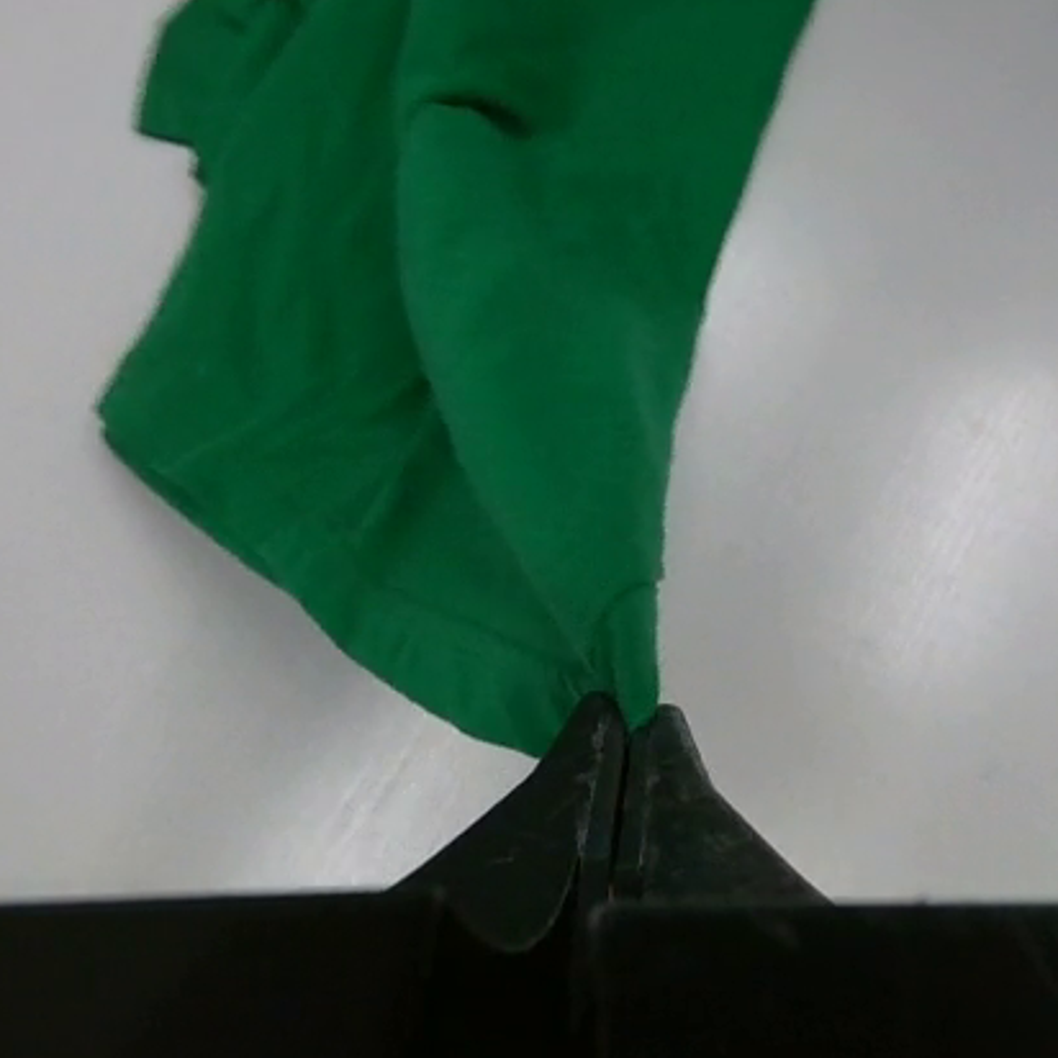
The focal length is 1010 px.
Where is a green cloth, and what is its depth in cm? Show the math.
Pixel: (404, 376)
Endpoints: (187, 252), (690, 366)
Size in the image = sqrt((690 - 187)^2 + (366 - 252)^2) = 516 px
Actual size ≈ 19.8 cm
Depth = focal length * actual size / size in the image = 1010 * 19.8 / 516 = 38.8 cm
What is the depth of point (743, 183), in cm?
42.2
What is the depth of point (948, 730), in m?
0.41
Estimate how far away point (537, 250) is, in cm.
36.7
